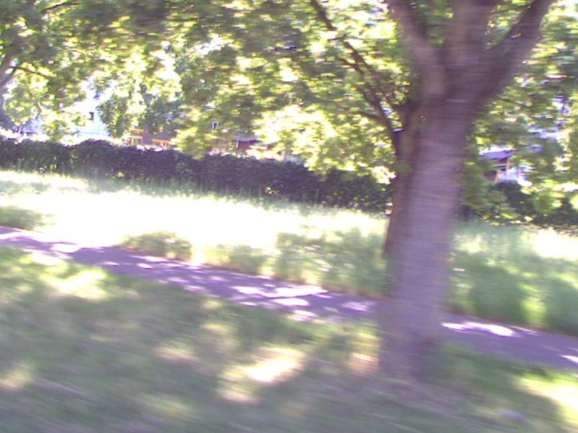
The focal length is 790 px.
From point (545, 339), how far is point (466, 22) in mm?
4395

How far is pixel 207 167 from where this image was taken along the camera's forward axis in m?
36.4

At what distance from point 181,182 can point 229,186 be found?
7.91 feet

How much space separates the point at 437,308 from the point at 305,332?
1798 millimetres

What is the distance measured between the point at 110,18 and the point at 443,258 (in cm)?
888

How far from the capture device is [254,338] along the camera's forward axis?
22.9 feet

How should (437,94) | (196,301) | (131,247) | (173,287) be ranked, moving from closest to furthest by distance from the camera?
(437,94) → (196,301) → (173,287) → (131,247)

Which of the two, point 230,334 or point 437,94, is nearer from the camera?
point 437,94

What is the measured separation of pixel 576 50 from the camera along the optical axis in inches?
480

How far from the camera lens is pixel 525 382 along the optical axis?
6.61m

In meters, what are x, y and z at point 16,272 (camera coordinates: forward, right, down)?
(8.56, -3.06, 0.61)

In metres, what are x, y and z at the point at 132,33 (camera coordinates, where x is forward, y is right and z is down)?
(11.63, -2.36, -2.66)

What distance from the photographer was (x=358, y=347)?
641 centimetres

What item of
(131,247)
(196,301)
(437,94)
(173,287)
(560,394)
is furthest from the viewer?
(131,247)

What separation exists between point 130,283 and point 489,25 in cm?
493

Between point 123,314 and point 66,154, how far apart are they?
33389 millimetres

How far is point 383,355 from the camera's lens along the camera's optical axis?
19.7 feet

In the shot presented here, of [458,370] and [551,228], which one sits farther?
[551,228]

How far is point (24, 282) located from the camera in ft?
26.2

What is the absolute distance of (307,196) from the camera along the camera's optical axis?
116ft

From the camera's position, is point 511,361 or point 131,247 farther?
point 131,247

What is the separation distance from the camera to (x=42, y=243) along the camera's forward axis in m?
12.4

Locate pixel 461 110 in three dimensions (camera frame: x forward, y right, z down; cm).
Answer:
(593, 122, -75)
